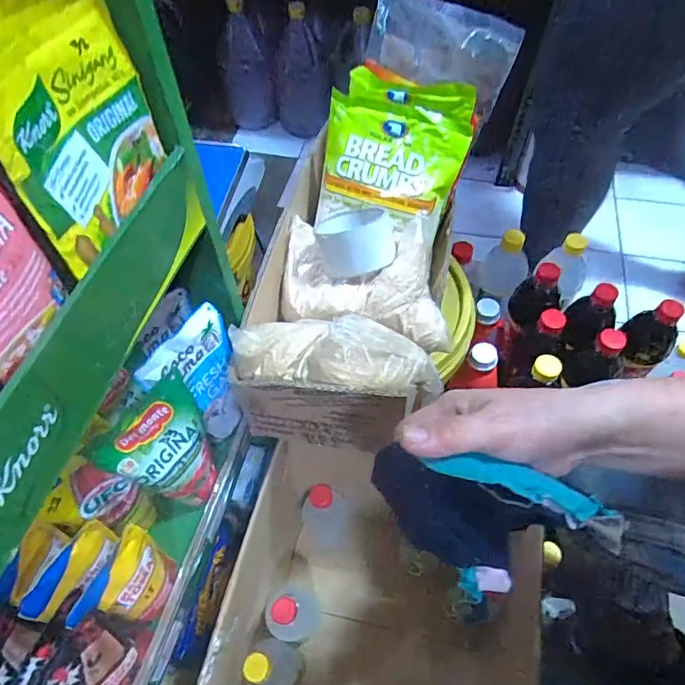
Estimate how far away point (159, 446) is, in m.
0.430
